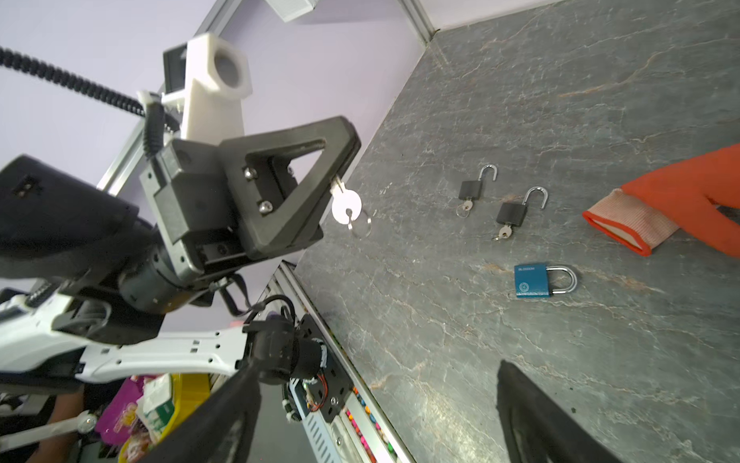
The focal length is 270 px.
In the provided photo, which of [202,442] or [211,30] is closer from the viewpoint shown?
[202,442]

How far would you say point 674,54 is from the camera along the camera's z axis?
0.312 m

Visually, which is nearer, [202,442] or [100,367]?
[202,442]

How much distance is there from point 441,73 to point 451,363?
574 millimetres

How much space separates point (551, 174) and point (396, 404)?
14.45 inches

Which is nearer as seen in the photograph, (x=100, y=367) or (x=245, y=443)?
(x=245, y=443)

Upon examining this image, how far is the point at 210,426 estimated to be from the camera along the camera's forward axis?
0.077 meters

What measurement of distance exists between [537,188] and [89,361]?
24.13 inches

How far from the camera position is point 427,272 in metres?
0.430

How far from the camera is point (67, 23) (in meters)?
0.426

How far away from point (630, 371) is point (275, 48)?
0.739 meters

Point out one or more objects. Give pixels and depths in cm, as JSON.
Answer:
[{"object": "blue padlock", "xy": [537, 280], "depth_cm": 30.7}, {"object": "key", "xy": [346, 206], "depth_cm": 15.7}]

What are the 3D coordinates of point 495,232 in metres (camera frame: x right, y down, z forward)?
(0.181, 0.001, 0.379)

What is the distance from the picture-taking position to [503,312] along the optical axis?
33.3 cm

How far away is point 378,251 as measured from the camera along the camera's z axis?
20.63 inches

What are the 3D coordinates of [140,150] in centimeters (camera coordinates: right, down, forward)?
(-41.6, -13.8, 49.7)

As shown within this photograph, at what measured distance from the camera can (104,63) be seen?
0.457 meters

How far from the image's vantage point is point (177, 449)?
67 millimetres
